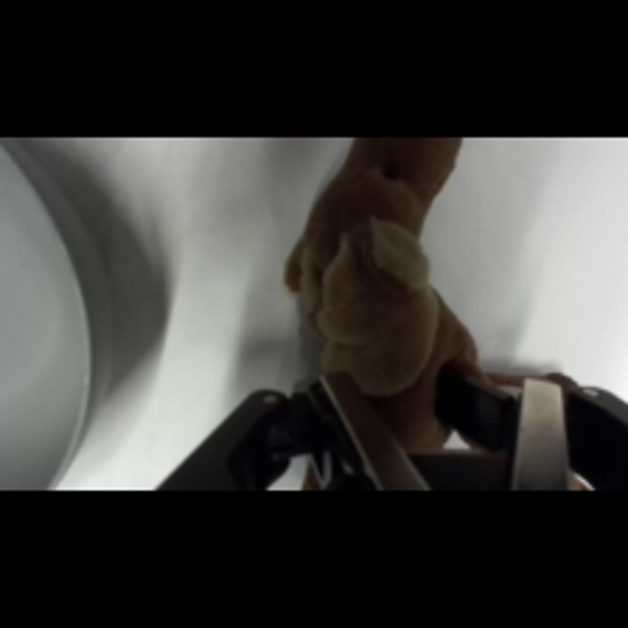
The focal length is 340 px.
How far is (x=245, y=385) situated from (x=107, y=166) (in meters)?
0.112

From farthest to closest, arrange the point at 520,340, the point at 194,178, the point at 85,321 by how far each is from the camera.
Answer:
the point at 520,340
the point at 194,178
the point at 85,321

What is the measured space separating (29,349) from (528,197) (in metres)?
0.241

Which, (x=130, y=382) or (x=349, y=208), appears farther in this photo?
(x=130, y=382)

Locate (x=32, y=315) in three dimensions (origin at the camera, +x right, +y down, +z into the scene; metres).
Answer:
(-0.122, -0.001, 0.146)

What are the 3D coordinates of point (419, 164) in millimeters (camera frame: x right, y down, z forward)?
(38, -56, 123)

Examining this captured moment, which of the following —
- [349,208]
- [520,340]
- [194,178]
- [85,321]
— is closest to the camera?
[85,321]

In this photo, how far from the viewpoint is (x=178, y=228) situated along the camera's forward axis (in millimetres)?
149

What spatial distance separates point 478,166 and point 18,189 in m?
0.197

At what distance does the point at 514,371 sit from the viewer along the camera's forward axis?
0.590 feet

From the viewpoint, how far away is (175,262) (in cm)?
15.1

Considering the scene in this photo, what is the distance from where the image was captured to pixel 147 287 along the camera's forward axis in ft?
0.495

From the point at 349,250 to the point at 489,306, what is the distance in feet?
0.319

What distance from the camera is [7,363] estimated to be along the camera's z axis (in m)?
0.147

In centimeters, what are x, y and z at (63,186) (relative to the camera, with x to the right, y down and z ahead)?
(-10.5, -5.5, 14.1)

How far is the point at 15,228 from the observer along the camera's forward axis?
140 mm

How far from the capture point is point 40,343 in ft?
0.485

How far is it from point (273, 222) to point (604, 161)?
0.166 m

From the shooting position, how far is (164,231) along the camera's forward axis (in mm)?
148

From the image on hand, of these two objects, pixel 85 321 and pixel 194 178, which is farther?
pixel 194 178

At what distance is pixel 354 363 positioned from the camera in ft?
0.398

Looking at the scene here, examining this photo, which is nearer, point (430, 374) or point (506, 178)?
point (430, 374)

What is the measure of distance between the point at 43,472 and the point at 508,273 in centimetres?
21.6
